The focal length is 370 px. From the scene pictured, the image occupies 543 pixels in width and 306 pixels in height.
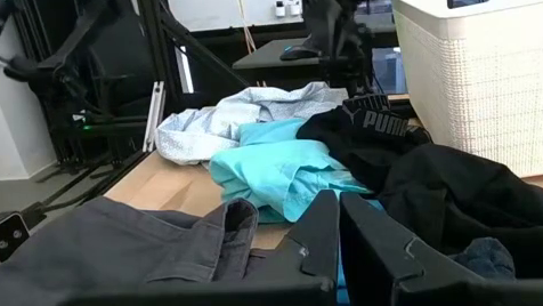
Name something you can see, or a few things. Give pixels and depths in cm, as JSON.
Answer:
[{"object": "black garment", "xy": [377, 125], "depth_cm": 50.1}]

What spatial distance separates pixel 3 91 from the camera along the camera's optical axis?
9.345ft

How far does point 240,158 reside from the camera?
1.522 feet

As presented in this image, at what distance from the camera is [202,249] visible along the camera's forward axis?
0.962 ft

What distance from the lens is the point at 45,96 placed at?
842 mm

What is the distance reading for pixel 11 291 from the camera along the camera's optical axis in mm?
284

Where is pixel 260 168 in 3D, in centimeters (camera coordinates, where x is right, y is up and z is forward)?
(-1.2, -1.8, 44.4)

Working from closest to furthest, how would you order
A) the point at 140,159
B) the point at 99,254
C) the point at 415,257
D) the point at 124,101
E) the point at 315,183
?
the point at 415,257 < the point at 99,254 < the point at 315,183 < the point at 140,159 < the point at 124,101

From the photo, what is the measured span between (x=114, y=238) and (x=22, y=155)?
3222 millimetres

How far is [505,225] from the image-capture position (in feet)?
0.998

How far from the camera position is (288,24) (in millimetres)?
3441

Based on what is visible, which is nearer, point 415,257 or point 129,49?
point 415,257

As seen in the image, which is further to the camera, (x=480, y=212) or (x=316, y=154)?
(x=316, y=154)

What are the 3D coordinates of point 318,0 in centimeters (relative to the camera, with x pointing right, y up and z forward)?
(6.9, 22.0, 52.4)

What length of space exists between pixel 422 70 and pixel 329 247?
513 mm

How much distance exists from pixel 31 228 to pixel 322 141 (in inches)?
14.79

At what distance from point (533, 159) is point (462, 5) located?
1.271ft

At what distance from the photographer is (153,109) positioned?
0.764m
